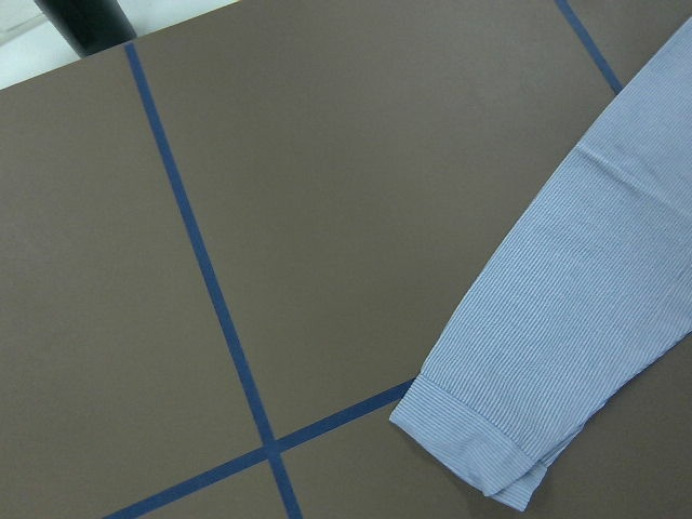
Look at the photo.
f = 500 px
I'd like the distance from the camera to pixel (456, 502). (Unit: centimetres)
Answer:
37.5 centimetres
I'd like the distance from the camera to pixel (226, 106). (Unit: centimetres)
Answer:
46.3 centimetres
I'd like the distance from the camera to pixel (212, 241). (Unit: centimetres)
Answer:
43.1 centimetres
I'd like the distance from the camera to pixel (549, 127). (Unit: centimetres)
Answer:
45.1 centimetres
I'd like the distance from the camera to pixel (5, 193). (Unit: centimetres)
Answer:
44.7 centimetres
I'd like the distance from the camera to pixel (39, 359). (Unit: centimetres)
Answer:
40.8 centimetres
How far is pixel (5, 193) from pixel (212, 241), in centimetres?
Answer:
19.5 centimetres
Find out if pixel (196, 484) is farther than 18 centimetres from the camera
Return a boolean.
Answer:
true
